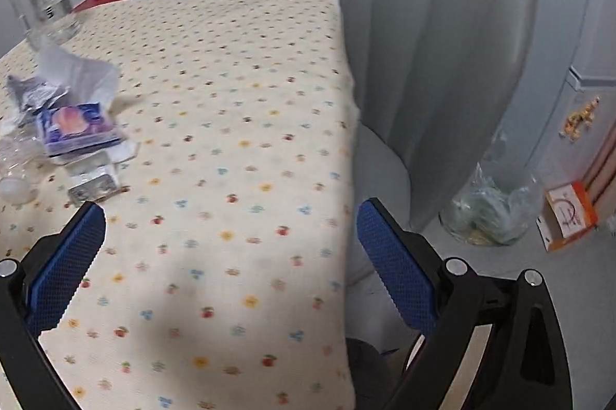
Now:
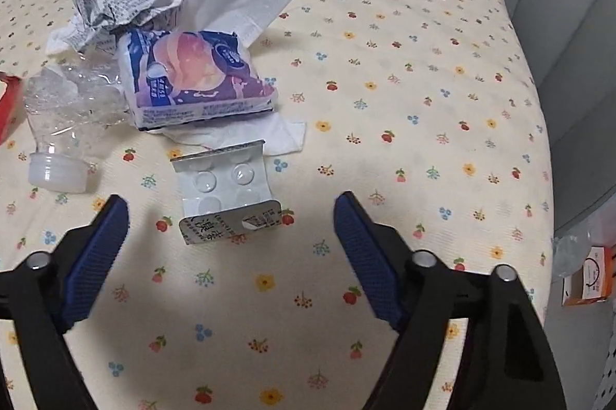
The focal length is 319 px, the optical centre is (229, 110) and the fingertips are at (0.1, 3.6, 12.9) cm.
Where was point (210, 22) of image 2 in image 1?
[88, 98]
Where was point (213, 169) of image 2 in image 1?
[86, 172]
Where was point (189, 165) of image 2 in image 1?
[75, 172]
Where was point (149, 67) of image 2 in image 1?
[50, 126]
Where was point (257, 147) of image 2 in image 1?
[103, 155]
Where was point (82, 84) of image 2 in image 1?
[21, 145]
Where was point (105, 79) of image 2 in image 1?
[33, 139]
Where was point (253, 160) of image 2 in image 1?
[106, 164]
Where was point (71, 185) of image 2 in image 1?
[21, 195]
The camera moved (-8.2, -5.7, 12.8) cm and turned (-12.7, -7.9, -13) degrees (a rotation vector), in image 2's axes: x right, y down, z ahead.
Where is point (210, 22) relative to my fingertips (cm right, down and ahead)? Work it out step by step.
Same point in image 1: (88, 98)
Lens distortion: too large to triangulate
Estimated depth ≈ 19.6 cm
Right of the camera ≈ -1.2 cm
Down from the camera ≈ -5.6 cm
Offset = (right, down, depth) − fingertips = (-1.2, -5.6, 19.6) − (0.1, 3.6, 12.9) = (-1.3, -9.2, 6.7) cm
If I closed now, would that point be between the fingertips? no
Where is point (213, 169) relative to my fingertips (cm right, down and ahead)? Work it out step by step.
Same point in image 1: (86, 172)
Lens distortion: noticeable, but triangulation still works here
With the camera's turn undone = (86, 172) rotated by (12.7, 7.9, 13) degrees = (135, 73)
Parallax in y = 73 − 169 = -96 px
Pixels from centre = 73 − 110 = -37 px
Depth = (focal length × move down − pixels from centre × move ahead) ÷ parallax = (319 × (-5.7) − (-37) × 12.8) ÷ (-96) = (-1818.3 − (-473.6)) ÷ (-96) = -1344.7 ÷ (-96) = 14.0 cm
Right of the camera = (x − centre x) × depth ÷ focal length = (213 − 229) × 14.0 ÷ 319 = -0.7 cm
Down from the camera = (y − centre y) × depth ÷ focal length = (169 − 110) × 14.0 ÷ 319 = 2.6 cm
Offset = (right, down, depth) − fingertips = (-0.7, 2.6, 14.0) − (0.1, 3.6, 12.9) = (-0.8, -1.0, 1.1) cm
If I closed now, would that point be between the fingertips? maybe
